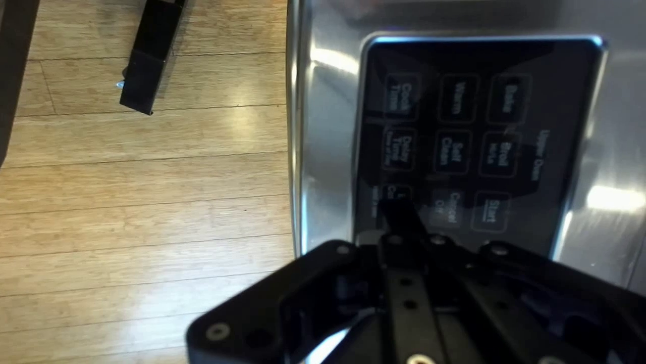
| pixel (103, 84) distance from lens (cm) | 94.9 |
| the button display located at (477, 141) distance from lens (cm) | 15.9 |
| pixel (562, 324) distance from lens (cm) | 10.3 |
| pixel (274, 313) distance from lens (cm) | 9.1 |
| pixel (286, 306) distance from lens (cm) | 9.5 |
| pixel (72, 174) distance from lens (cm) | 102.4 |
